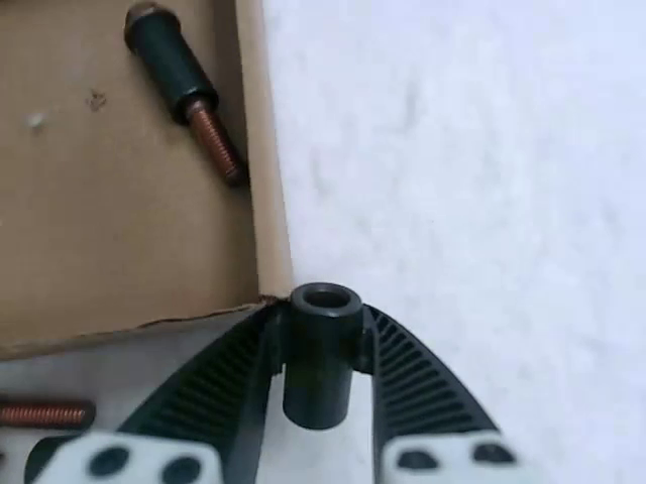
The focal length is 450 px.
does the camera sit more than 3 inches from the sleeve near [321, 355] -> Yes
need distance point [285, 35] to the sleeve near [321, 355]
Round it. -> ~5 inches
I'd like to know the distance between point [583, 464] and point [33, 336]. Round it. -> ~7 inches
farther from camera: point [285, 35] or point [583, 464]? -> Point [285, 35]
